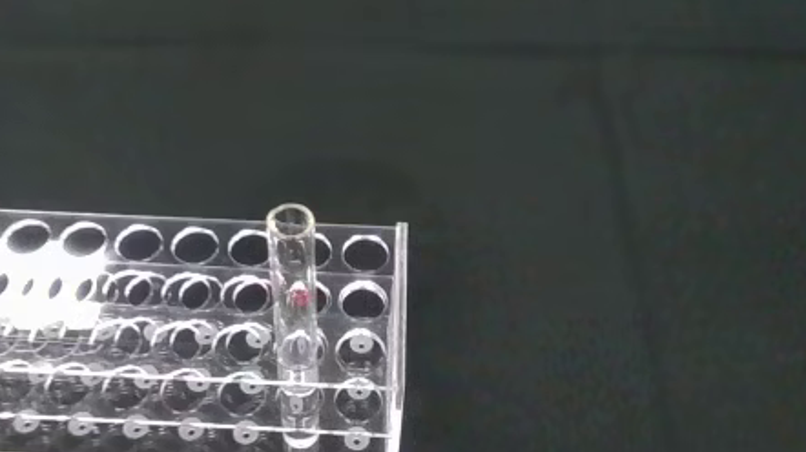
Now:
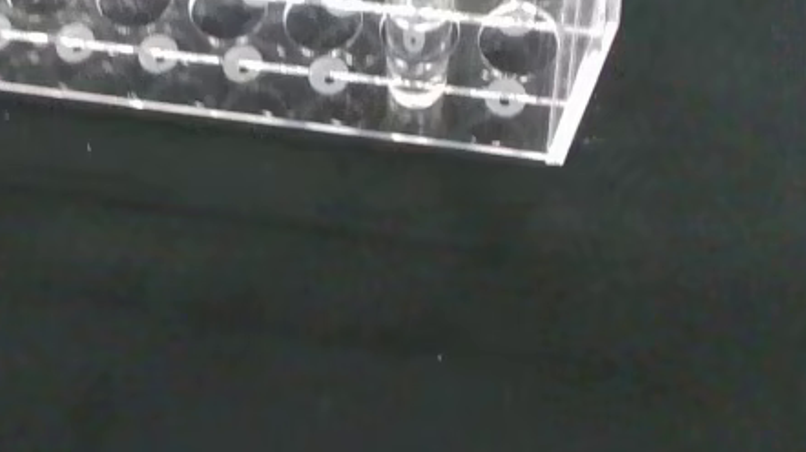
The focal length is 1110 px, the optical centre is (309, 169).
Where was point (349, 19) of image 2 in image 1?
[257, 395]
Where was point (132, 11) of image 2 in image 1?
[125, 397]
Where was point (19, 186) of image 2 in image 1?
out of view
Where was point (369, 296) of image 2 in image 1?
out of view
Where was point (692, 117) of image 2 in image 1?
[471, 445]
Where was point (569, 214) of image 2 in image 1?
out of view
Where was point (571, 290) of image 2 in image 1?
out of view
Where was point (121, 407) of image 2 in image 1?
out of view
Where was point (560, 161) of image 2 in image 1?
out of view
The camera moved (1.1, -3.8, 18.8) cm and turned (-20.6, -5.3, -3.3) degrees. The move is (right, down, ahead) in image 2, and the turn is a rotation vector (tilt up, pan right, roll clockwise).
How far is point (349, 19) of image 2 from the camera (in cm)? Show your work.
In image 1: (257, 395)
Lens distortion: small
With the camera's turn undone = (257, 395) rotated by (20.6, 5.3, 3.3) degrees = (360, -9)
Shift in y = -9 - 19 = -28 px
Pixels from centre = -9 - 169 = -178 px
Depth = (focal length × move down - pixels from centre × move ahead) / shift = (1110 × (-3.8) - (-178) × 18.8) / (-28) = (-4218 - (-3346.4)) / (-28) = -871.6 / (-28) = 31.1 cm
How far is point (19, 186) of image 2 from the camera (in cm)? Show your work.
In image 1: out of view, so can't triangulate
Estimated depth ≈ 30.2 cm
